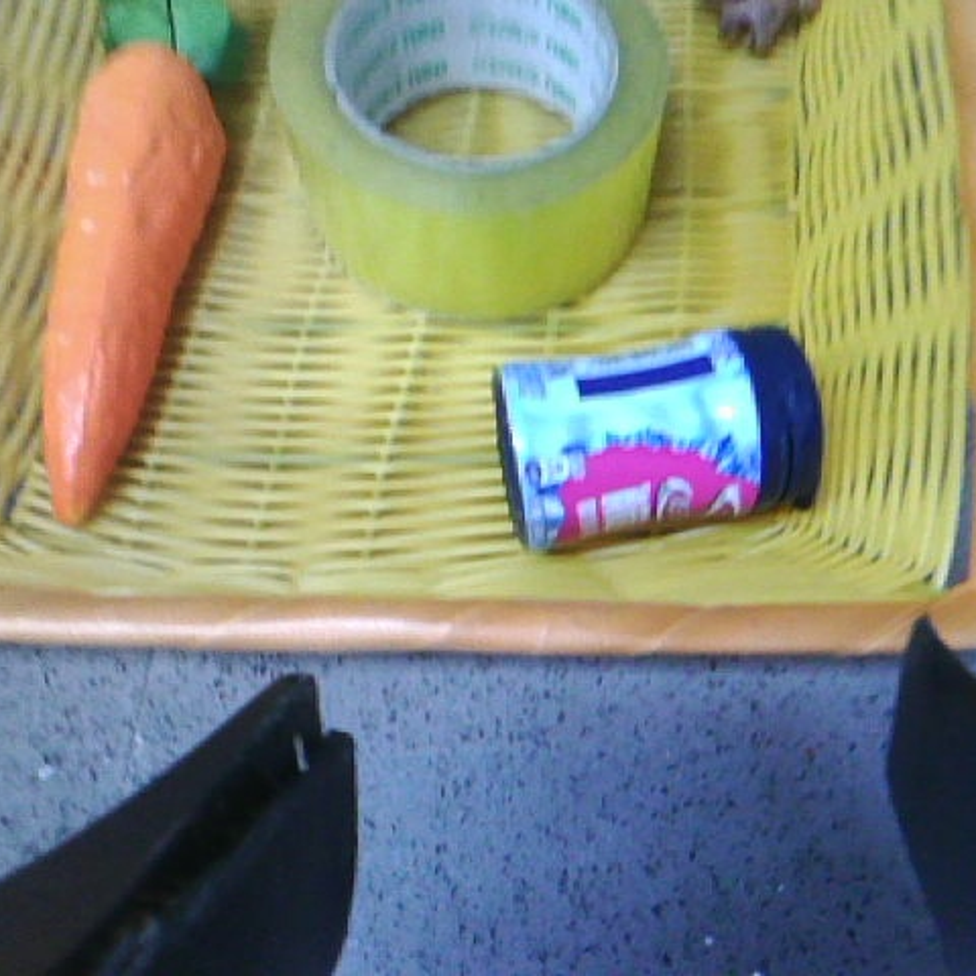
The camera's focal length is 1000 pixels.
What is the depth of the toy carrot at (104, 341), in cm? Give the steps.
True span ≈ 14.5 cm
Edges: (65, 521), (171, 44)
Span in pixels = sqrt((171 - 65)^2 + (521 - 44)^2) = 489 px
Depth = focal length * true span / span in pixels = 1000 * 14.5 / 489 = 29.7 cm
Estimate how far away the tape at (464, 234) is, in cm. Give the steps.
True span ≈ 9.7 cm
Edges: (297, 158), (653, 158)
Span in pixels = 653 - 297 = 356 px
Depth = focal length * true span / span in pixels = 1000 * 9.7 / 356 = 27.2 cm
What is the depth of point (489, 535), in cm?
27.5
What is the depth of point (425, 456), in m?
0.28
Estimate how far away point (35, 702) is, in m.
0.26
